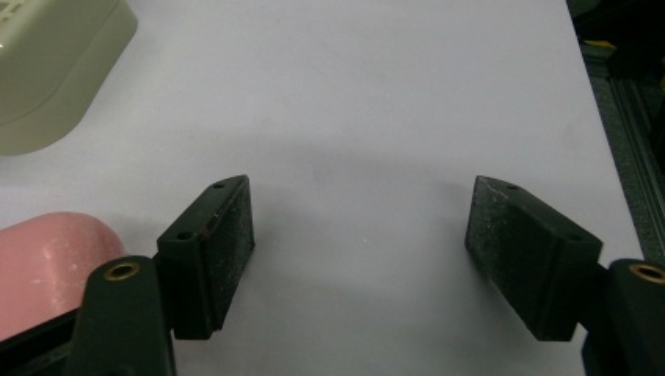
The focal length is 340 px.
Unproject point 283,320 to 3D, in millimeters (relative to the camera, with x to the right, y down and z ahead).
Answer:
(-14, 37, 95)

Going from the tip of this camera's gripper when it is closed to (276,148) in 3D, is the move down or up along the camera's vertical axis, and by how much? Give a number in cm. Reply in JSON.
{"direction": "up", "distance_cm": 2.1}

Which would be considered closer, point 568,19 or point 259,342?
point 259,342

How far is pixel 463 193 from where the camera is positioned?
4.51 inches

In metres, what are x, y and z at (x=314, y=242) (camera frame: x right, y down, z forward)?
(-0.005, 0.017, 0.106)

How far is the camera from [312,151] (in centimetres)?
12.1

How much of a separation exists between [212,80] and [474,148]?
105 mm

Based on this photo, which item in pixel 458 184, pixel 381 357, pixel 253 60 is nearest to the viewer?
pixel 381 357

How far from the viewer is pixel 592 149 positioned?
0.408 ft

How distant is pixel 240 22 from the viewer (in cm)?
15.4

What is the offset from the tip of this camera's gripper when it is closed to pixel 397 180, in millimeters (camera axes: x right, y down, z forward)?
(14, -9, 4)

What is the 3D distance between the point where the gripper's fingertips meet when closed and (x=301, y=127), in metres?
0.04

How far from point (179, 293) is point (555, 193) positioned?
0.389 feet

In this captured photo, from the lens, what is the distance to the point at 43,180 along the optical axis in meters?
0.12

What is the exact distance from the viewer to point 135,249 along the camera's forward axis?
10.4cm

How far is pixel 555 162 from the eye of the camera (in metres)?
0.12

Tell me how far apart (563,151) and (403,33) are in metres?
0.08

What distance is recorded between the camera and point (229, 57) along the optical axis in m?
0.14

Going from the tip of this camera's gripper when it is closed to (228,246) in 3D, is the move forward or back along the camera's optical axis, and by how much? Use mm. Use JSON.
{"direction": "back", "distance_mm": 37}

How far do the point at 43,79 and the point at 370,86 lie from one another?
4.47 inches

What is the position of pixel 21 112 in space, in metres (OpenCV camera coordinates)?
(-0.101, -0.025, 0.110)

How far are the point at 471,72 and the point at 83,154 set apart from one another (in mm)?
152

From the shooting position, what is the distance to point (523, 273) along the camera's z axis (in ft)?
0.23

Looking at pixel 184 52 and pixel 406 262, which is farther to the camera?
pixel 184 52

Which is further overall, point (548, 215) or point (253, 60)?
point (253, 60)

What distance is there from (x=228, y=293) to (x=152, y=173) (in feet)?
0.21

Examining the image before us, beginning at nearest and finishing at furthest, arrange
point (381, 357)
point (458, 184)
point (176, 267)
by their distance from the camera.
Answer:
point (176, 267) < point (381, 357) < point (458, 184)
